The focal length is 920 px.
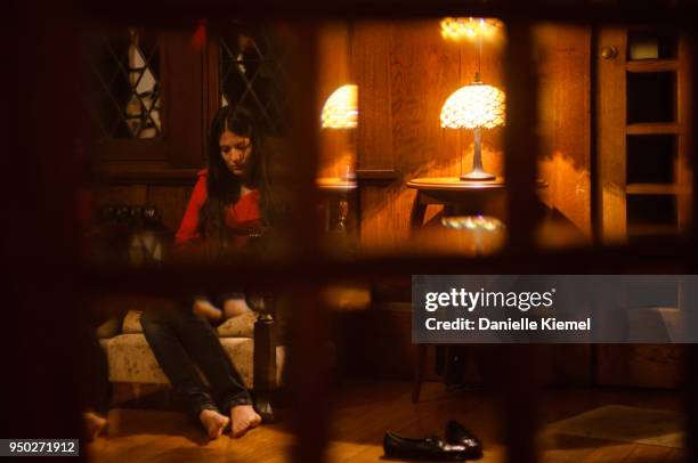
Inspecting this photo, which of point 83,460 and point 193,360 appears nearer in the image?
point 83,460

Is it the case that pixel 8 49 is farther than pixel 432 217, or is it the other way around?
pixel 432 217

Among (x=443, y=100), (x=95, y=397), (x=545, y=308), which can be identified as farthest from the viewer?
(x=443, y=100)

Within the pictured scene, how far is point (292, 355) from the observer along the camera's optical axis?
70 cm

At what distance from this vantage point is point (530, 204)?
723mm

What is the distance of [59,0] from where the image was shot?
670 millimetres

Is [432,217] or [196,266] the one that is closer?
[196,266]

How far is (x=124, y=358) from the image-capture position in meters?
3.64

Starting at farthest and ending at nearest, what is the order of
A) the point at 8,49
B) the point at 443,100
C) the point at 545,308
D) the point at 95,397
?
1. the point at 443,100
2. the point at 95,397
3. the point at 545,308
4. the point at 8,49

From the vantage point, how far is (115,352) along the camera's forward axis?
12.0ft

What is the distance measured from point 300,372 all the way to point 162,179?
4.25m

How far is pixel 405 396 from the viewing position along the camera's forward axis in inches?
157

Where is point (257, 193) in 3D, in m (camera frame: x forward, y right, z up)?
(3.72, -0.37, 0.15)

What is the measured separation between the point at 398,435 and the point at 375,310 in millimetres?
1094

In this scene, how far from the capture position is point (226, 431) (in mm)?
3484

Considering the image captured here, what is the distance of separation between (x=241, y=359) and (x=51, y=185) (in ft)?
9.91

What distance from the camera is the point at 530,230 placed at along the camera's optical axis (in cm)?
72

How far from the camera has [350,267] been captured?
687 millimetres

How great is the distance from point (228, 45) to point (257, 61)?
17 cm

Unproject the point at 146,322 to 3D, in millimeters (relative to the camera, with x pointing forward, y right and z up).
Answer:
(3613, -797, -357)

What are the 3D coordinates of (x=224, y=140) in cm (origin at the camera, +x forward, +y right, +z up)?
(367, -50, 36)

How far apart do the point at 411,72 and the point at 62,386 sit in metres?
3.70

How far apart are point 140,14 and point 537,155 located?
0.32 meters
